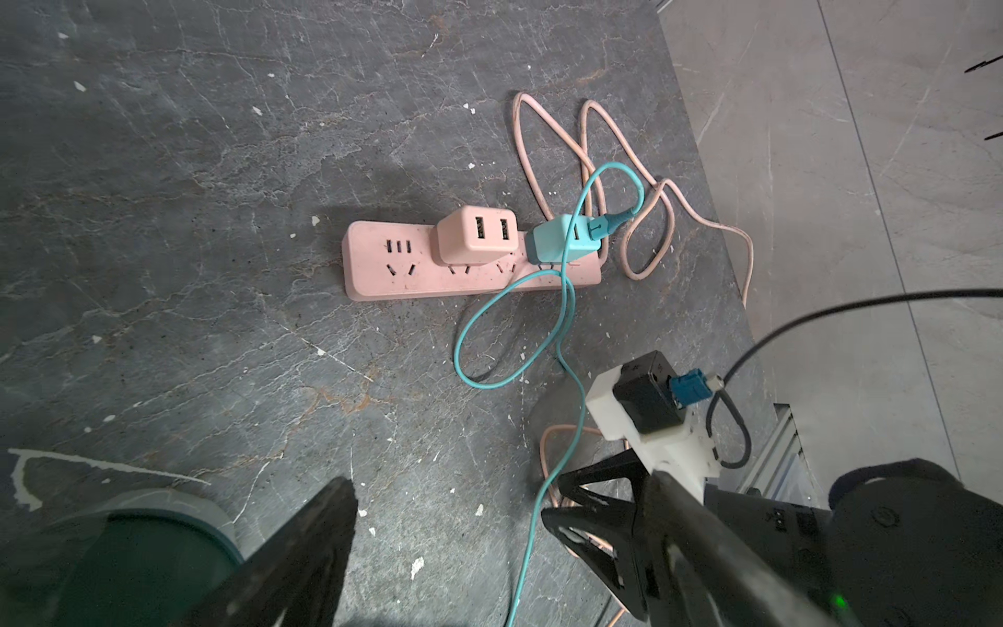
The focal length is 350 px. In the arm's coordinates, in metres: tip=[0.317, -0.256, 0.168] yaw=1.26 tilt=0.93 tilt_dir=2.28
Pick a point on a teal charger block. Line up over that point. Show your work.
Teal charger block: pixel (545, 242)
Going straight down, the gripper lands at: (357, 448)
Gap right in the picture ≈ 0.109 m
Gap up in the picture ≈ 0.136 m
Picture right, in the arm's axes = (cos(yaw), sin(yaw)) = (cos(1.26), sin(1.26)) = (0.306, 0.952)
Picture up, in the arm's axes = (-sin(yaw), cos(yaw)) = (-0.952, 0.306)
Move = gap right × picture right + gap up × picture up = 0.109 × (0.306, 0.952) + 0.136 × (-0.952, 0.306) = (-0.096, 0.145) m
New position = tip + move = (0.317, -0.256) + (-0.096, 0.145) = (0.221, -0.111) m
Length of the move = √((-0.096)² + 0.145²) = 0.174 m
Lined up before moving (within 0.02 m)? 0.174 ≥ 0.02, so no
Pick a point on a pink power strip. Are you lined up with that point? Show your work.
Pink power strip: pixel (388, 251)
Going straight down, the gripper lands at: (357, 448)
Gap right in the picture ≈ -0.001 m
Gap up in the picture ≈ 0.110 m
Picture right, in the arm's axes = (cos(yaw), sin(yaw)) = (cos(1.26), sin(1.26)) = (0.306, 0.952)
Picture up, in the arm's axes = (-sin(yaw), cos(yaw)) = (-0.952, 0.306)
Move = gap right × picture right + gap up × picture up = -0.001 × (0.306, 0.952) + 0.110 × (-0.952, 0.306) = (-0.105, 0.033) m
New position = tip + move = (0.317, -0.256) + (-0.105, 0.033) = (0.212, -0.223) m
Length of the move = √((-0.105)² + 0.033²) = 0.110 m
Lined up (within 0.02 m)? 0.110 ≥ 0.02, so no
